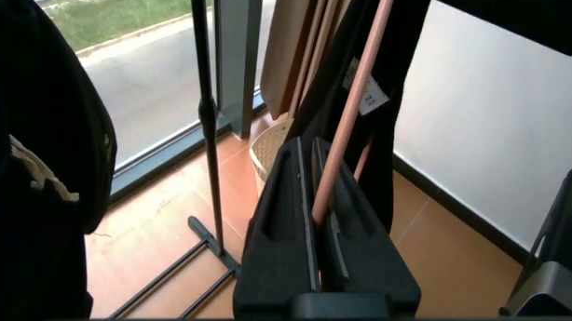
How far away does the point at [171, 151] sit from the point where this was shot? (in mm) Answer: Approximately 1371 mm.
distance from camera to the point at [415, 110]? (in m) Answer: Approximately 1.330 m.
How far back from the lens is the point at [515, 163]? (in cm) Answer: Approximately 117.2 cm.
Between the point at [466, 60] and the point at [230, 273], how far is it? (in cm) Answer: Approximately 117.9 cm.
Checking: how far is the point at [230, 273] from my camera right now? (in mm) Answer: Approximately 1161 mm.
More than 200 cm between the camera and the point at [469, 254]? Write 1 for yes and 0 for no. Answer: 0
